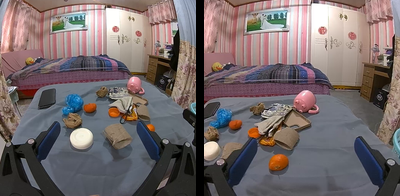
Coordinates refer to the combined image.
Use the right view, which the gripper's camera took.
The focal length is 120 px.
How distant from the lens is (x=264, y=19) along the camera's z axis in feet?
8.796

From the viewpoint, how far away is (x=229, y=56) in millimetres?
2732

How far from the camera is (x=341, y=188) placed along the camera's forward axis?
161mm

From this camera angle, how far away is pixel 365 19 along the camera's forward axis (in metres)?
2.286

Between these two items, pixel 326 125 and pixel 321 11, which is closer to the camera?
pixel 326 125

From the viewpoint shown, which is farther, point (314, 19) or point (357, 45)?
point (357, 45)

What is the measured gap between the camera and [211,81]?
4.204ft

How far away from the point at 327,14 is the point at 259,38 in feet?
6.363

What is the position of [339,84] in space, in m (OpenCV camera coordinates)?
(0.933, -0.346, 2.822)

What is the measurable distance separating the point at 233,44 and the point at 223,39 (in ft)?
1.381

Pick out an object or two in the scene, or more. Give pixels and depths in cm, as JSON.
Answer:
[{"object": "orange", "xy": [278, 161], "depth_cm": 20.7}, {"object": "crushed cup", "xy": [287, 138], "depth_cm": 27.3}, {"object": "brown tray", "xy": [297, 121], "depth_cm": 39.1}]

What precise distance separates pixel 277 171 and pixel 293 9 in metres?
3.618

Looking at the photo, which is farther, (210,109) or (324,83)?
(324,83)

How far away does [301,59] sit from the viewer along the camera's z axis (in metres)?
3.179

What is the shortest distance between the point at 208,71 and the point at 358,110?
2.917 meters

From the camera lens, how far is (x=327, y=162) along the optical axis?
226 mm

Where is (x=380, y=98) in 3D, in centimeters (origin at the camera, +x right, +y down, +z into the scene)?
(139.1, -0.5, 176.0)

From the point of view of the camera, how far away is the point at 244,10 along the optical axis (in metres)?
2.510
